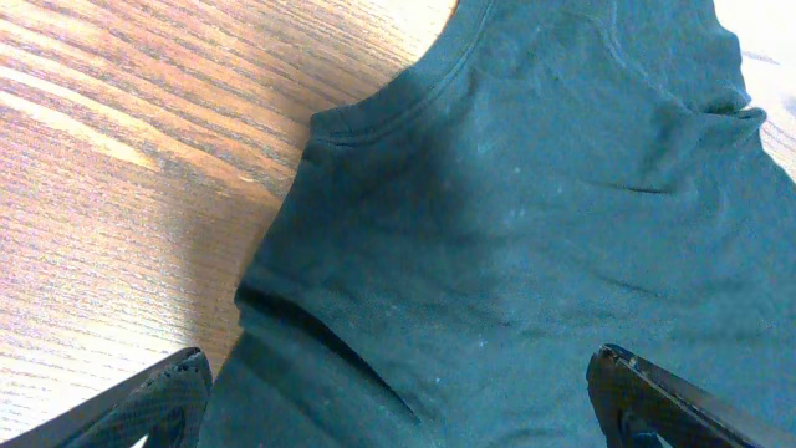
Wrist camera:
Is the T-shirt at (537, 212) still farther away than 0.08 metres along the line the tool tip is pointing? Reply YES or NO.
YES

Relative to the gripper, is the T-shirt at (537, 212) on the left? Reply YES or NO.
NO

